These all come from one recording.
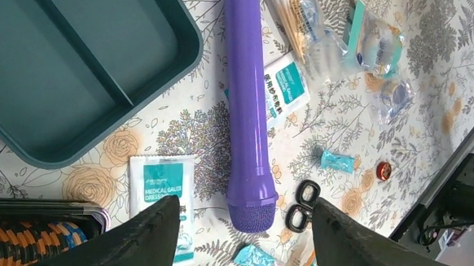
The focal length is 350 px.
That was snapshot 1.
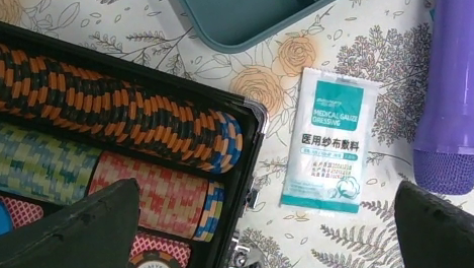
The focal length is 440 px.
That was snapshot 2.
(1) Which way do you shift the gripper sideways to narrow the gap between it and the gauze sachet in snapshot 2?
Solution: Right
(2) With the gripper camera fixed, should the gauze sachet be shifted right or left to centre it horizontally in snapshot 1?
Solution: Right
